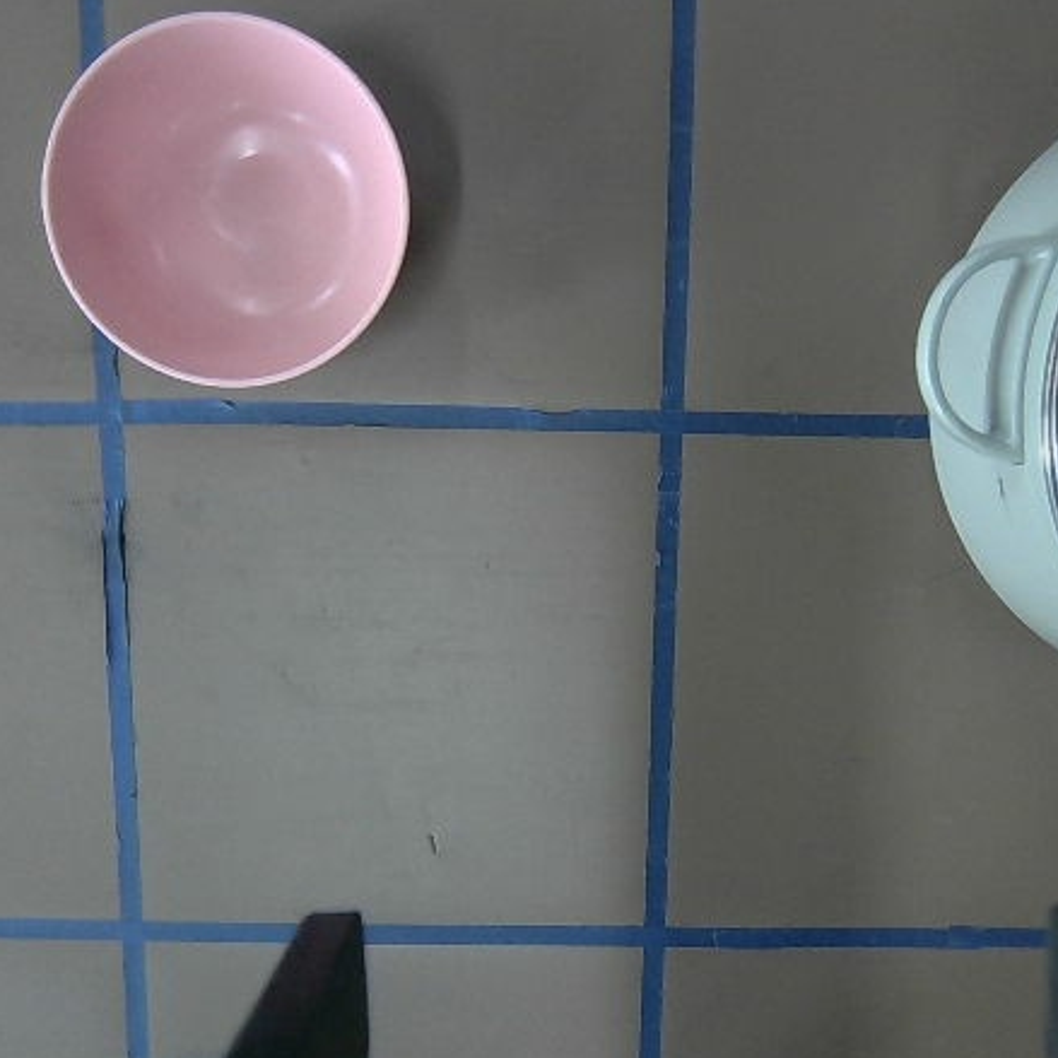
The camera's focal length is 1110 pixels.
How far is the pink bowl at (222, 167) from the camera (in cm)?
41.5
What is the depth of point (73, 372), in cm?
47.4
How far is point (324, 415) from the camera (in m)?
0.479
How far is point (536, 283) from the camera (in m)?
0.472
